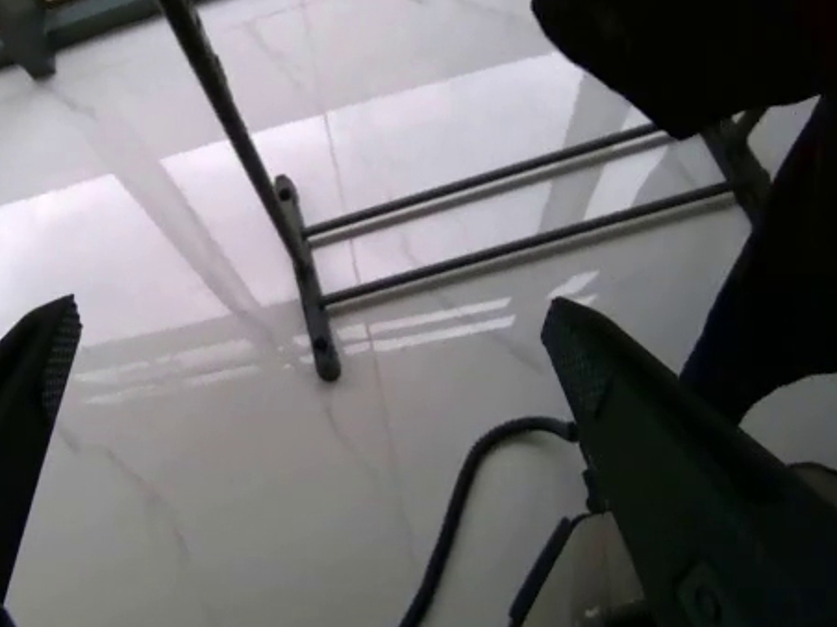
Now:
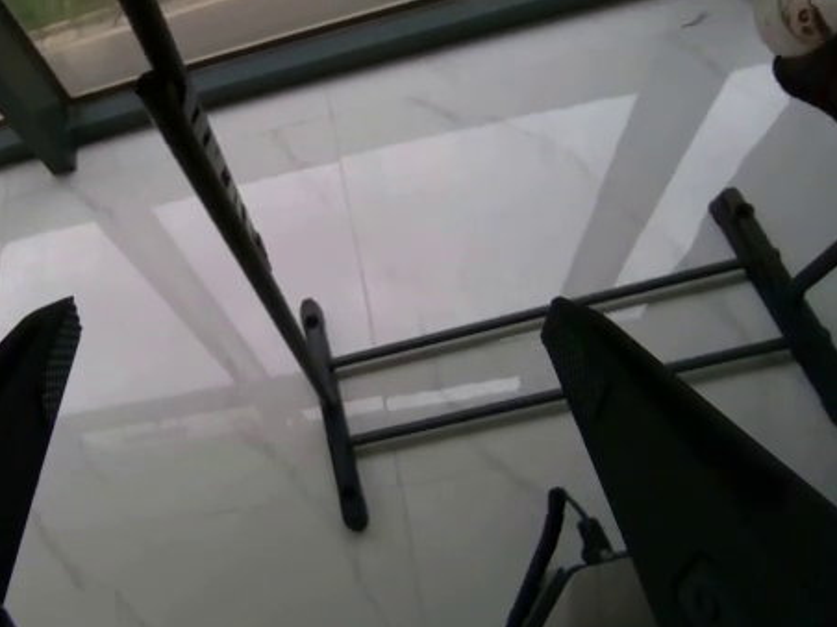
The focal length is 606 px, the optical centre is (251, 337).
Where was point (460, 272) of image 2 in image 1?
[426, 144]
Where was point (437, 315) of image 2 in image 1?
[405, 184]
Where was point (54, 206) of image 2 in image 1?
[36, 109]
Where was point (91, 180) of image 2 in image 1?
[71, 82]
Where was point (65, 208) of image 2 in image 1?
[47, 110]
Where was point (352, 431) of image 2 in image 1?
[324, 291]
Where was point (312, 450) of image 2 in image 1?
[287, 313]
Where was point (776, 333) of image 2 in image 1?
[720, 178]
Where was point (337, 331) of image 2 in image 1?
[310, 203]
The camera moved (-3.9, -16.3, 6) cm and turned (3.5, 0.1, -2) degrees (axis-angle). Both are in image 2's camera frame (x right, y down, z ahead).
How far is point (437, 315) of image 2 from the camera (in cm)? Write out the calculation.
In image 1: (405, 184)
Lens distortion: small
Corrected for the turn = (405, 184) rotated by (-3.5, -0.1, 2) degrees = (406, 228)
Shift in y = 228 - 315 = -87 px
Pixels from centre = 228 - 337 = -109 px
Depth = (focal length * move down - pixels from centre * move ahead) / shift = (606 * (-16.3) - (-109) * 6) / (-87) = (-9877.8 - (-654)) / (-87) = -9223.8 / (-87) = 106.0 cm
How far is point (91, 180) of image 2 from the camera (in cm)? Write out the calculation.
In image 1: (71, 82)
Lens distortion: small
Corrected for the turn = (71, 82) rotated by (-3.5, -0.1, 2) degrees = (82, 118)
Shift in y = 118 - 180 = -62 px
Pixels from centre = 118 - 337 = -219 px
Depth = (focal length * move down - pixels from centre * move ahead) / shift = (606 * (-16.3) - (-219) * 6) / (-62) = (-9877.8 - (-1314)) / (-62) = -8563.8 / (-62) = 138.1 cm
